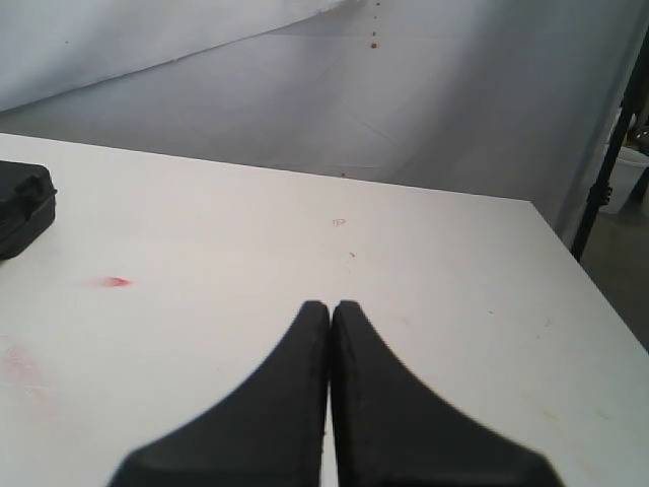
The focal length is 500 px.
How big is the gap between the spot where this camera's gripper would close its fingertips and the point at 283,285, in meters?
0.354

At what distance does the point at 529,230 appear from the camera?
2.091 ft

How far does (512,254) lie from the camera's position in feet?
1.902

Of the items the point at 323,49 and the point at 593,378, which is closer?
the point at 593,378

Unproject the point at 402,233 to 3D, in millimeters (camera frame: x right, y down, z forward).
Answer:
(93, 12, 588)

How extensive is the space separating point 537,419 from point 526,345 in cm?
8.4

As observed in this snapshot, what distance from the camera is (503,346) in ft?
1.435

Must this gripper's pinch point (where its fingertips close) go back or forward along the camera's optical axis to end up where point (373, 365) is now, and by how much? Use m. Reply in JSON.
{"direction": "back", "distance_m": 0.035}

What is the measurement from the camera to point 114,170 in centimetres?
62.6

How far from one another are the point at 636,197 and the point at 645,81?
82.30 inches

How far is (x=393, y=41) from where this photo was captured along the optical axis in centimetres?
90.5

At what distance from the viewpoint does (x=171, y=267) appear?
47.2cm

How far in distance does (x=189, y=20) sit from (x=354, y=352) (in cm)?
90.6

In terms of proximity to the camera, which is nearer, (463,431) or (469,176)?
(463,431)

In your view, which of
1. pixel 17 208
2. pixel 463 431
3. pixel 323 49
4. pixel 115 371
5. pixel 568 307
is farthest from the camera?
pixel 323 49

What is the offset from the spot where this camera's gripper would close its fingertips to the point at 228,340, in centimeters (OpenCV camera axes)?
(-7.7, 5.9, 27.8)

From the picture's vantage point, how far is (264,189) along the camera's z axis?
64.2 centimetres

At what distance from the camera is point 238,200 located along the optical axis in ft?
1.987

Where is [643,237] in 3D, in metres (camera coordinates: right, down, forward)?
(1.500, 0.066, 2.366)

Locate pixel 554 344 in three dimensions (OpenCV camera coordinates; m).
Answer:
(0.205, 0.107, 0.448)

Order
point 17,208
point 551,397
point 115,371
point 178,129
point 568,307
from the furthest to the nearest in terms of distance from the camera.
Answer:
point 178,129 → point 568,307 → point 17,208 → point 551,397 → point 115,371

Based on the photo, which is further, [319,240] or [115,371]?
[319,240]

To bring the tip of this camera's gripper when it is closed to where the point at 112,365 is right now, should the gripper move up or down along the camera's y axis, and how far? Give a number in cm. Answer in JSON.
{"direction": "down", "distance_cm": 6.8}

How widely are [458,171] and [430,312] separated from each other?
61.3 cm

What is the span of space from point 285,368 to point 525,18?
964mm

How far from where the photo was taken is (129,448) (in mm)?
307

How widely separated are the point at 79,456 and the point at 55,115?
827 mm
